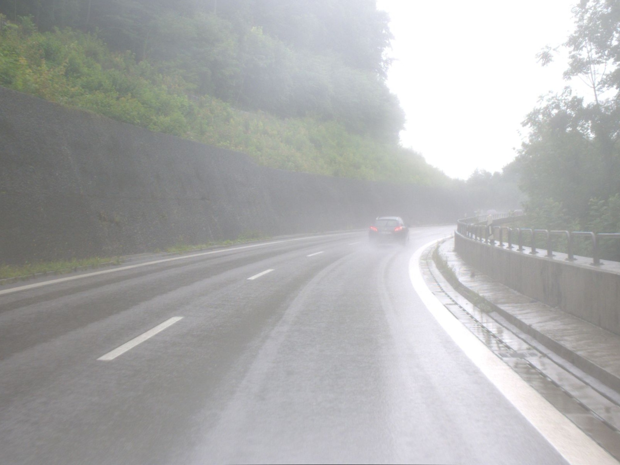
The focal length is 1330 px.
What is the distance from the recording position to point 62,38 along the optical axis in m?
67.8

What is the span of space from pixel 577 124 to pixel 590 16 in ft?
12.1

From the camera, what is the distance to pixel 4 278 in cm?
2744

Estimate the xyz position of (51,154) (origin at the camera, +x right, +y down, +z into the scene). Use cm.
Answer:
(-725, -217, 3740)

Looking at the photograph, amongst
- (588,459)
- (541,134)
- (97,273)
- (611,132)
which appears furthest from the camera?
(541,134)

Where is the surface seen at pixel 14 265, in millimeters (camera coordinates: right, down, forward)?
(-6678, 746, 30130)

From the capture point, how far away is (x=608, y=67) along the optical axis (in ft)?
139

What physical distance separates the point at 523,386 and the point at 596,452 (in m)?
3.17

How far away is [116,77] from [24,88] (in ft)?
97.4

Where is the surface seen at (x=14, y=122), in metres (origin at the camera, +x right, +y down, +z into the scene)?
(-7.69, -2.85, 34.71)

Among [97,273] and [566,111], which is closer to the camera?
[97,273]

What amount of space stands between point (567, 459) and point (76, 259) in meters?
26.8

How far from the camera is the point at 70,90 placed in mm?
43399

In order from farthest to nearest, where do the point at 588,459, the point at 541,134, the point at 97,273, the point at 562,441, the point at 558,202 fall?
the point at 541,134 > the point at 558,202 > the point at 97,273 > the point at 562,441 > the point at 588,459

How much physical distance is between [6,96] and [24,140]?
1.25m

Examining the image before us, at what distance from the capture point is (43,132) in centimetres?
3757

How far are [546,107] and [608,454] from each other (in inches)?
1420

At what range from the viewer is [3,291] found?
25016 millimetres

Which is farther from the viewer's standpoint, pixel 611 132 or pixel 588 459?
pixel 611 132

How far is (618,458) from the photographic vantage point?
8.48m

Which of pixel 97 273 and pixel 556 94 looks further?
pixel 556 94

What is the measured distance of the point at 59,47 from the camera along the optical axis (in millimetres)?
67414

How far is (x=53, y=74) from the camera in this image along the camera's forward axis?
4870cm
